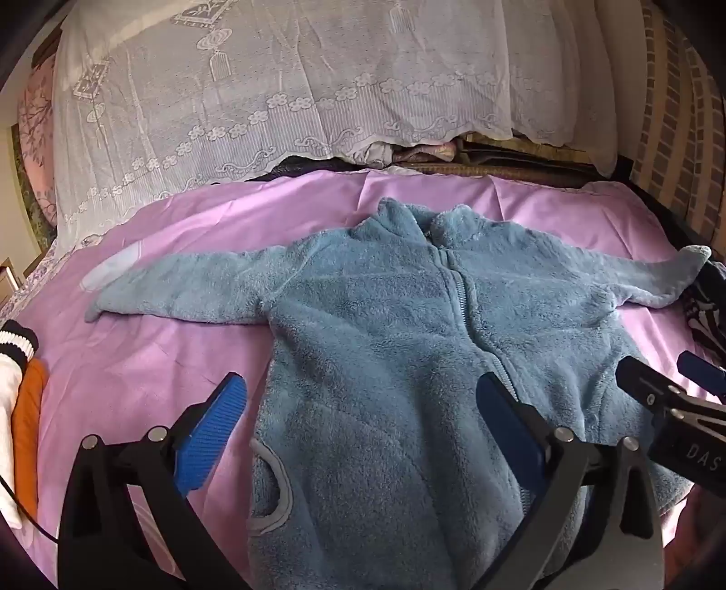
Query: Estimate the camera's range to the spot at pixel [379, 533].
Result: 10.0 cm
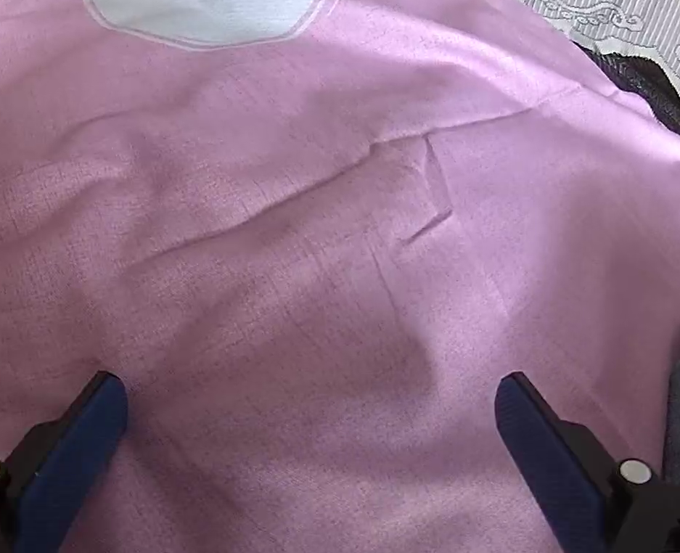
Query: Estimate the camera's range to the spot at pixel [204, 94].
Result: 17.5 cm
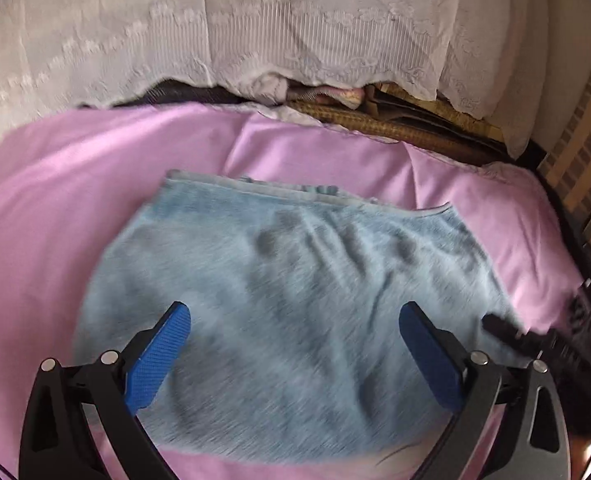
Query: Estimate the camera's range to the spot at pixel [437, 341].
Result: 7.8 cm
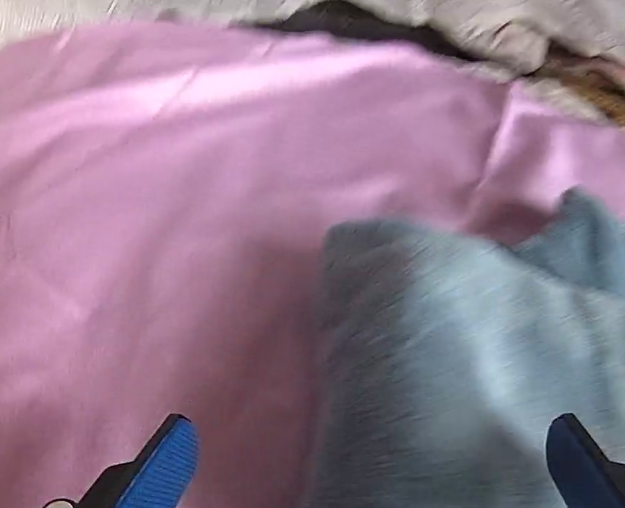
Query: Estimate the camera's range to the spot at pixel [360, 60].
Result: 37.8 cm
